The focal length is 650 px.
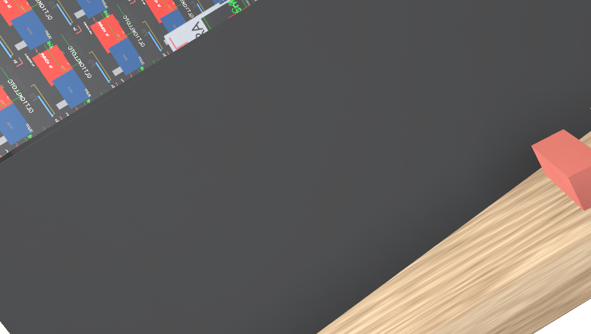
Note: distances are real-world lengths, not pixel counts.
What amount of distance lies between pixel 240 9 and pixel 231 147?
0.349 m

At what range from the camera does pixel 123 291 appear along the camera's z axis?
0.333 meters

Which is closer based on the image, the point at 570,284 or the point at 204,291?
the point at 570,284

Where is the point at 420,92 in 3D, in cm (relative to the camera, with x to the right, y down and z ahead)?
(7.1, -4.3, 37.0)

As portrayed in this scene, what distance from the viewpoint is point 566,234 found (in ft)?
1.058

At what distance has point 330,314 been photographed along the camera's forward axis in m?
0.368

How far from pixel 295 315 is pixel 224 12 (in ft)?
1.268

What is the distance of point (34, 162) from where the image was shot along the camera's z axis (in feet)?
1.029

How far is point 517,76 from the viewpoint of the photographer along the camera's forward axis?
15.24 inches

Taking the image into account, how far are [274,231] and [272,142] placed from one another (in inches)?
1.91

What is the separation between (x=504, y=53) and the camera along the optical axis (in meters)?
0.383

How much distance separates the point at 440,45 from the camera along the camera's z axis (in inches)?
14.57

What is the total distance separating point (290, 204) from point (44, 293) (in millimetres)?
133

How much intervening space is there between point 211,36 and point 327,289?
0.500ft

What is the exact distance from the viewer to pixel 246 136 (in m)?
0.343

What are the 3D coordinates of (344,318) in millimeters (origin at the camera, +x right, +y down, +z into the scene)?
(28, 85, 366)

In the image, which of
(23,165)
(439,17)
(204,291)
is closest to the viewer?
(23,165)

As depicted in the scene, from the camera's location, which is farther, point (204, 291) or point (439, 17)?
point (439, 17)

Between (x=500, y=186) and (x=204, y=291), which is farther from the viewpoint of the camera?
(x=500, y=186)

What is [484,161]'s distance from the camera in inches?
15.23

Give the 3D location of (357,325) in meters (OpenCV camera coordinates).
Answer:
(0.034, 0.086, 0.351)

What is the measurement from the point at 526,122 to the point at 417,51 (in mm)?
84

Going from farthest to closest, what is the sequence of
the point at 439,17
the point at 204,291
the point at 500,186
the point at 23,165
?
the point at 500,186 → the point at 439,17 → the point at 204,291 → the point at 23,165
